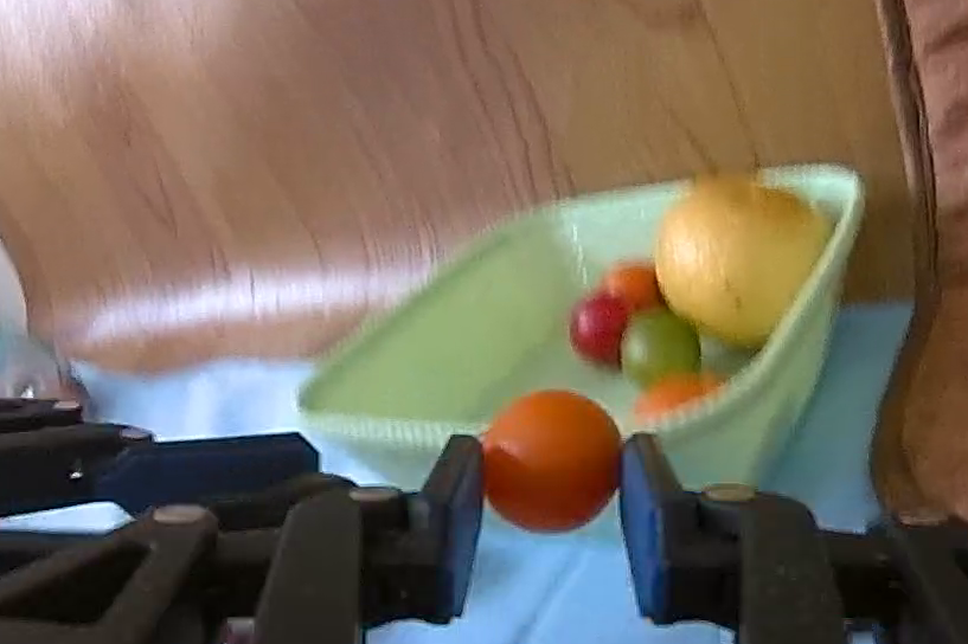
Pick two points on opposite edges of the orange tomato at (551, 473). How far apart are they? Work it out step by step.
True size ≈ 2.4 cm
Endpoints: (551, 391), (551, 533)
Size in the image = 533 - 391 = 142 px
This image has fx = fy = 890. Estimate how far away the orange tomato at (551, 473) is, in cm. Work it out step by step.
Depth = focal length × true size / size in the image = 890 × 2.4 / 142 = 15.0 cm
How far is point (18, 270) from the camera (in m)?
0.70
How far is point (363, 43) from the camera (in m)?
0.40
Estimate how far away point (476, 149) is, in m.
0.41
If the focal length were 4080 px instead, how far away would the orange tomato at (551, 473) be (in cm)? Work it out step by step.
Depth = focal length × true size / size in the image = 4080 × 2.4 / 142 = 69.0 cm
